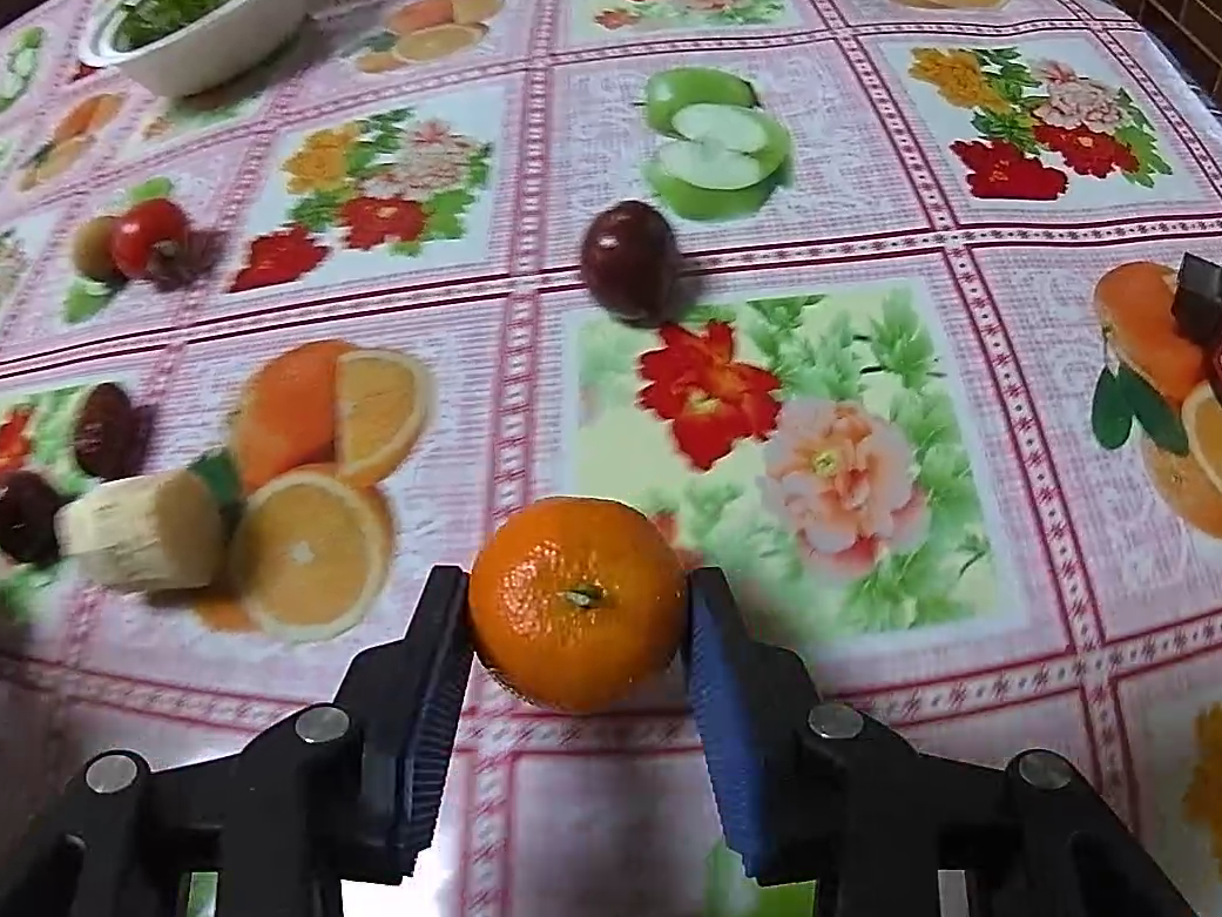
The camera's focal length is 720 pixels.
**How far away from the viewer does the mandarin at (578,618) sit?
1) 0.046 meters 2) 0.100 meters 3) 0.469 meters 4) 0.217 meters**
2

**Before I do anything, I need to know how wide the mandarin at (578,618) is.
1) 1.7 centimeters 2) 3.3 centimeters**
2

